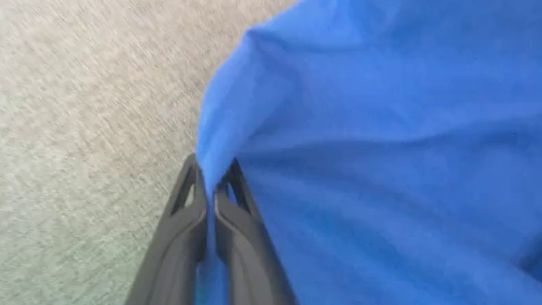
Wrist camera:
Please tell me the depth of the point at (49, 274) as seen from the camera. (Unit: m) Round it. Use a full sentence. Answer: The point at (49, 274) lies at roughly 0.11 m from the camera.
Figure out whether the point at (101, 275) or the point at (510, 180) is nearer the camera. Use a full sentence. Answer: The nearer to the camera, of the point at (510, 180) and the point at (101, 275), is the point at (101, 275).
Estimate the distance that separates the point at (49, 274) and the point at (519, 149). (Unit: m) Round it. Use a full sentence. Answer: The actual distance between the point at (49, 274) and the point at (519, 149) is close to 0.19 m.
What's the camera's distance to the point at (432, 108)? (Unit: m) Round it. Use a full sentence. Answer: The depth of the point at (432, 108) is 0.14 m.
